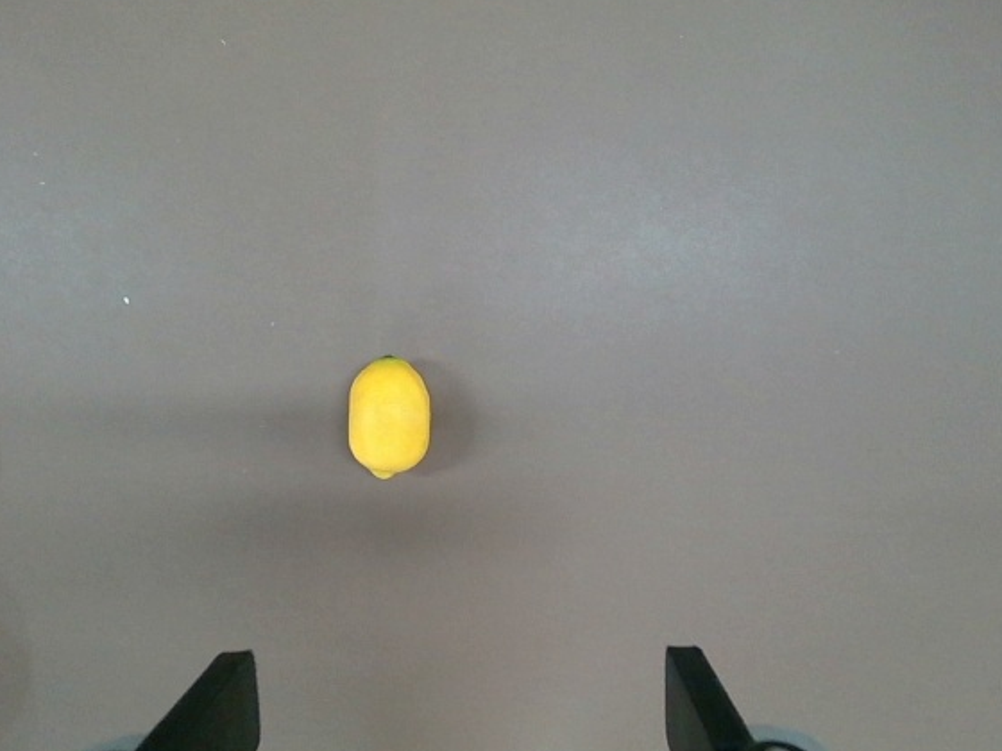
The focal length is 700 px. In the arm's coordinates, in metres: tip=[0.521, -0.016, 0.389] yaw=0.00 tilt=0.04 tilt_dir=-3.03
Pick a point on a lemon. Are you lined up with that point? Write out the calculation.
Lemon: pixel (389, 405)
Spot straight below the gripper: (508, 423)
Error right in the image: about -0.083 m
Error up in the image: about 0.023 m
Image right, in the arm's axes = (cos(yaw), sin(yaw)) = (cos(0.00), sin(0.00)) = (1.000, 0.000)
Image up, in the arm's axes = (-sin(yaw), cos(yaw)) = (0.000, 1.000)
Move = error right * image right + error up * image up = -0.083 * (1.000, 0.000) + 0.023 * (0.000, 1.000) = (-0.083, 0.023) m
Goal = tip + move = (0.521, -0.016) + (-0.083, 0.023) = (0.438, 0.007) m
Distance to move = sqrt((-0.083)^2 + 0.023^2) = 0.086 m
Lined up (within 0.02 m)? 0.086 >= 0.02, so no
